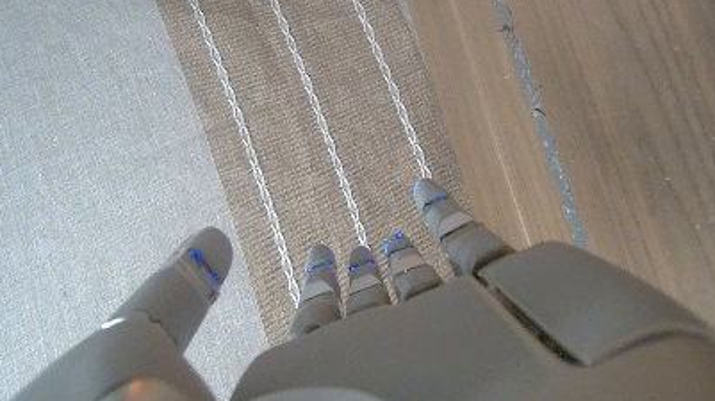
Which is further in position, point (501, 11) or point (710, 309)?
point (501, 11)

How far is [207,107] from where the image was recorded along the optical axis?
0.556 meters

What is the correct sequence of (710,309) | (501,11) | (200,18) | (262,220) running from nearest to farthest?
(710,309) < (501,11) < (262,220) < (200,18)

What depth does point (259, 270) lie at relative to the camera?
1.709ft

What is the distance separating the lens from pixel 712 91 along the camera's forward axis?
144 mm

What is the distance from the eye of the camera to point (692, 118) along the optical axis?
0.155 meters

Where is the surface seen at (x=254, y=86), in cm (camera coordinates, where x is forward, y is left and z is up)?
(55.5, 14.4, 14.5)

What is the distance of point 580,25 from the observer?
205 mm

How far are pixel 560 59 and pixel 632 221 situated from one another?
90mm

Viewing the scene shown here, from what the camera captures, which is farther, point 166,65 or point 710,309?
point 166,65

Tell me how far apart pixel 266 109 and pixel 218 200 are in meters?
0.131

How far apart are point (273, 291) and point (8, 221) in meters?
0.394

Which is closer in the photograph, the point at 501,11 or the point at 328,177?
the point at 501,11

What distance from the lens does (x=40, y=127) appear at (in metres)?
0.571

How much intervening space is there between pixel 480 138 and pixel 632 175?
216mm

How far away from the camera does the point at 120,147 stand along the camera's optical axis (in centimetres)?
55.7

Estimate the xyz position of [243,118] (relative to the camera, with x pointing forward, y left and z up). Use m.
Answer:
(0.550, 0.158, 0.104)

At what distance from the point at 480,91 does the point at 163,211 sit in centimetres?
42.8

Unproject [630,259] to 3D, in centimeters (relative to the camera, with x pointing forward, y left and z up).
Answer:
(21.7, -14.6, -2.9)

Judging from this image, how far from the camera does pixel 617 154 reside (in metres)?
0.204

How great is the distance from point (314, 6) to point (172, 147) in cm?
26.9

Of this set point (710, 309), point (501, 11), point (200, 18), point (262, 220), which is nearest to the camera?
point (710, 309)

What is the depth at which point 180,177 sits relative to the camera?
1.789 feet
